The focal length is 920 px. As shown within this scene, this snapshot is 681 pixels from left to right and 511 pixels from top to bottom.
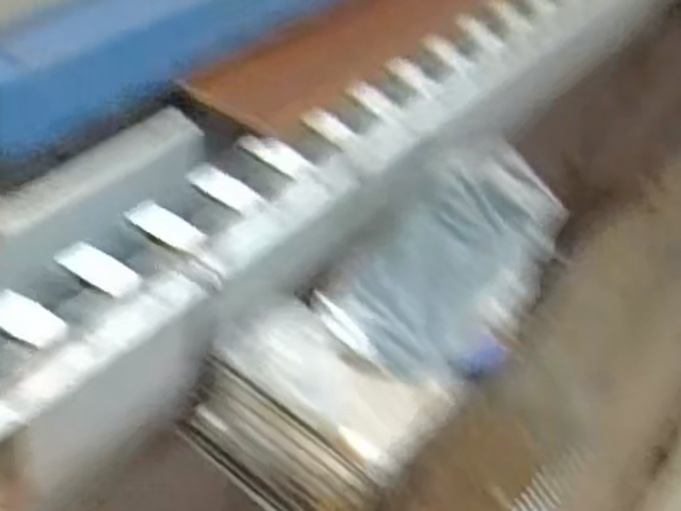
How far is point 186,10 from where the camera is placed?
0.580 meters

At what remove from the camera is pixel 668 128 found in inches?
96.54

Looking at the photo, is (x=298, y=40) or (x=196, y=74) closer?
(x=196, y=74)

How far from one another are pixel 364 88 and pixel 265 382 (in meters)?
0.230

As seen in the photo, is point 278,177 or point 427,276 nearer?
point 278,177

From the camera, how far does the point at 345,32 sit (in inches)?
27.56

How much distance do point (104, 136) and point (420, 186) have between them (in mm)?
233

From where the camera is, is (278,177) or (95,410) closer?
(95,410)

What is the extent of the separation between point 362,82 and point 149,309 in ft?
0.791

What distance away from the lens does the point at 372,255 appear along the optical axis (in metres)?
0.652

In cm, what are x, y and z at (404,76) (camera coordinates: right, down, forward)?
(4.6, -13.1, 67.2)

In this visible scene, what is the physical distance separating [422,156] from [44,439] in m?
0.351

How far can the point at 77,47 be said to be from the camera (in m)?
0.519

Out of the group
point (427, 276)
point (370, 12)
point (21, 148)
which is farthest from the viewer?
point (370, 12)

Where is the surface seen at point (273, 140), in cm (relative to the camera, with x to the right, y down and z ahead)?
(-4.2, -7.1, 56.4)

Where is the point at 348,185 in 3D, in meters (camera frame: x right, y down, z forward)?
(0.005, -0.047, 0.613)

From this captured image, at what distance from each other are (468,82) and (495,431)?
0.992m

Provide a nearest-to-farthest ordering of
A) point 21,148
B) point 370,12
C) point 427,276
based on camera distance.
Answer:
point 21,148 → point 427,276 → point 370,12

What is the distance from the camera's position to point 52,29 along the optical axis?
1.672 feet

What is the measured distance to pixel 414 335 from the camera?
62.2 cm

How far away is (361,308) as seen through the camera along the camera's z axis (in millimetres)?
628

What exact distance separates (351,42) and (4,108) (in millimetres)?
291

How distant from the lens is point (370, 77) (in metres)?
0.646
